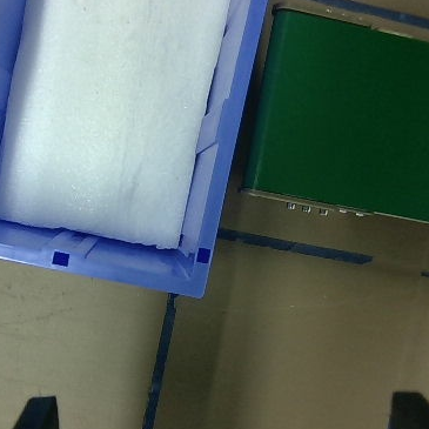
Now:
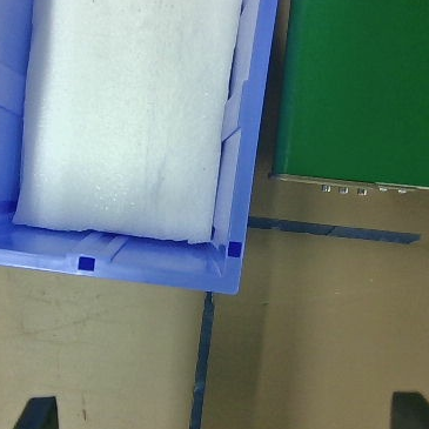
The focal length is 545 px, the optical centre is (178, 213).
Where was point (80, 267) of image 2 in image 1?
[54, 261]
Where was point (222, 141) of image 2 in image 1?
[197, 154]
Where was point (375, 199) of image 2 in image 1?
[335, 220]
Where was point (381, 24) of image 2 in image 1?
[352, 58]
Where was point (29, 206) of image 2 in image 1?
[4, 200]
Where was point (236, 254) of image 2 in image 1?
[205, 260]
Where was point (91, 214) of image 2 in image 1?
[64, 213]
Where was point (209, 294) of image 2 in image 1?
[173, 298]
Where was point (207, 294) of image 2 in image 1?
[170, 298]
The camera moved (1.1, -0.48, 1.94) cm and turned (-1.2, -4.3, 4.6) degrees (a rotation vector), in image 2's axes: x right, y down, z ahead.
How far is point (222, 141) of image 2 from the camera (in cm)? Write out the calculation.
Same point in image 1: (197, 154)
Lens distortion: small
Without the rotation = (197, 154) rotated by (1.2, 4.3, -4.6) degrees = (233, 139)
Parallax in x = 233 − 222 = 11 px
Pixels from centre = 233 − 178 = 55 px
Depth = (focal length × move right − pixels from centre × move ahead) / parallax = (545 × 1.1 − 55 × 1.94) / 11 = (599.5 − 106.7) / 11 = 492.8 / 11 = 44.8 cm
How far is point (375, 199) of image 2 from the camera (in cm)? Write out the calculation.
Same point in image 1: (335, 220)
Lens distortion: small
Without the rotation = (335, 220) rotated by (1.2, 4.3, -4.6) degrees = (380, 194)
Parallax in x = 380 − 375 = 5 px, too small to triangulate
Depth ≈ 49.4 cm
